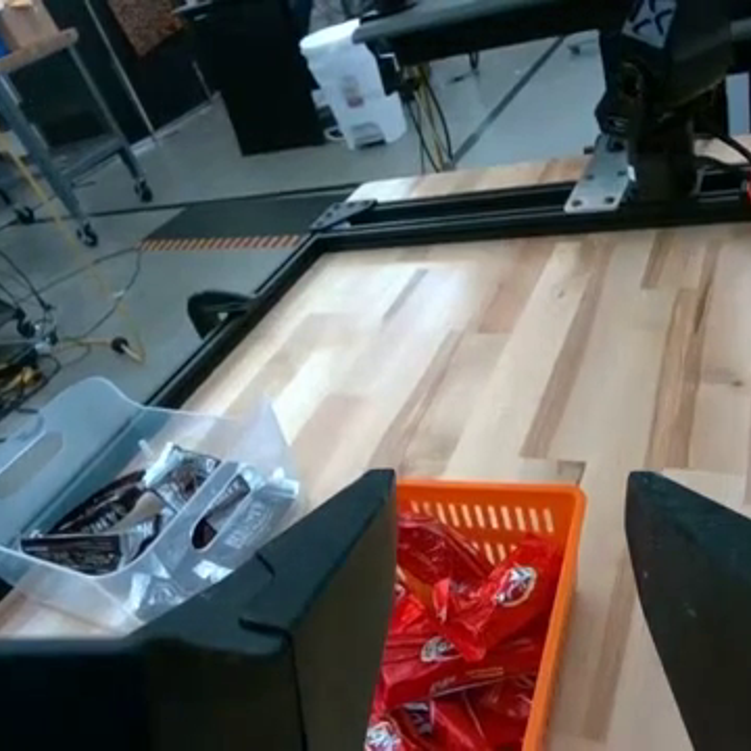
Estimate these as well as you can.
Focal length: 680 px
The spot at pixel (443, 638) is 5.3cm above the tabletop.
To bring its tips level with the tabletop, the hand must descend 21.4cm.
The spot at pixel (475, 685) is 4.0cm above the tabletop.
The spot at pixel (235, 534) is 1.8cm above the tabletop.
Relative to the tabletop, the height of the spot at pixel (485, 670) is 4.2cm.
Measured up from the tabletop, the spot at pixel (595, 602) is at 0.0cm.
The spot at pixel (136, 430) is 3.4cm above the tabletop.
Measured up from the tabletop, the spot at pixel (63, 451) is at 5.3cm.
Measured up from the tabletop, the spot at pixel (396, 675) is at 5.5cm.
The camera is 29.6cm above the tabletop.
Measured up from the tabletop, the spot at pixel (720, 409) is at 0.0cm.
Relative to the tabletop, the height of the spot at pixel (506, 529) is 3.7cm.
